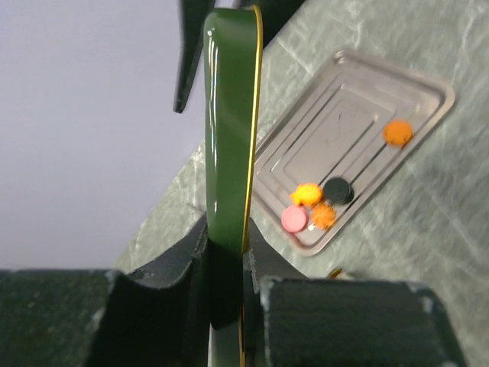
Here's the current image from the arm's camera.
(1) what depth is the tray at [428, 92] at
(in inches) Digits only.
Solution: 18.3
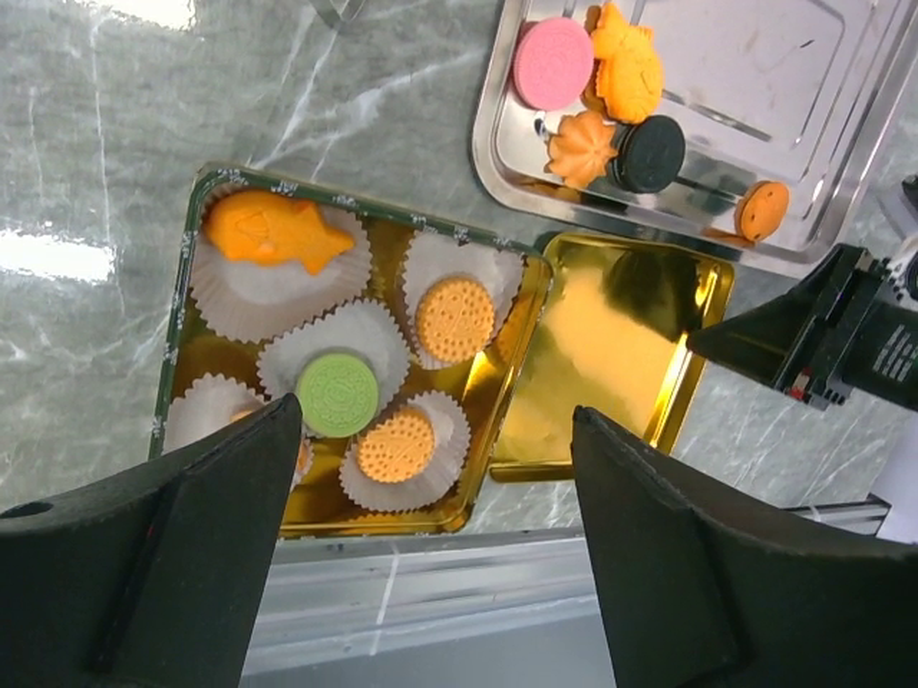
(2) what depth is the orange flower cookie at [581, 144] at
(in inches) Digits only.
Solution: 12.4
